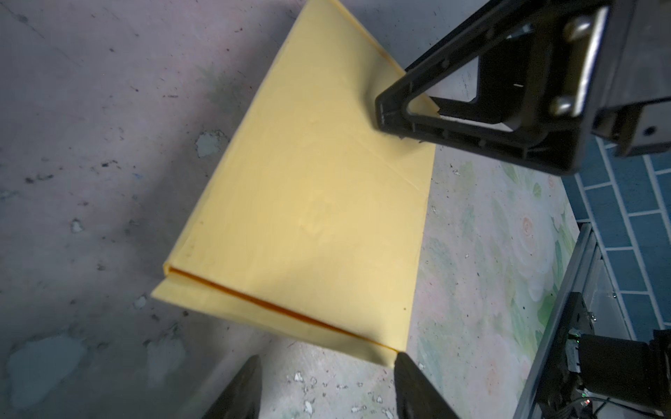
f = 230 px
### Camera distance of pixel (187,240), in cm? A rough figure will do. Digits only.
7

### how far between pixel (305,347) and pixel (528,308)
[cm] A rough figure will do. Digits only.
30

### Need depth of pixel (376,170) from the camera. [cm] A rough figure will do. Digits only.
12

